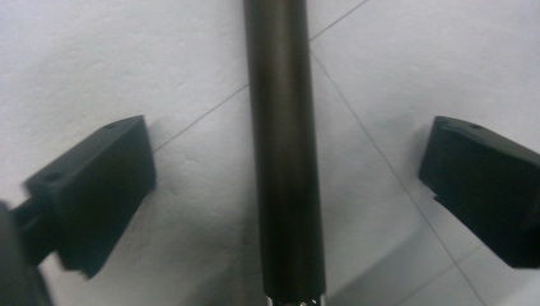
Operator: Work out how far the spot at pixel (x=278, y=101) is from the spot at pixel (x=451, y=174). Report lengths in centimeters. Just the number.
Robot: 4.9
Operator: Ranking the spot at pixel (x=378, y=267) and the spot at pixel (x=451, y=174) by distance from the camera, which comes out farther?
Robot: spot at pixel (x=378, y=267)
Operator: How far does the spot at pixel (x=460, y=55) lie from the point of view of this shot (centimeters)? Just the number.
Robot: 9.1
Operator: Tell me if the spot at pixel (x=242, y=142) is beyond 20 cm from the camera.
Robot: no
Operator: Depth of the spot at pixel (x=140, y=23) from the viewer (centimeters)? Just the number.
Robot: 9.0
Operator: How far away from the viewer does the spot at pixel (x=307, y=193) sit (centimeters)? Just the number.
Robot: 7.6
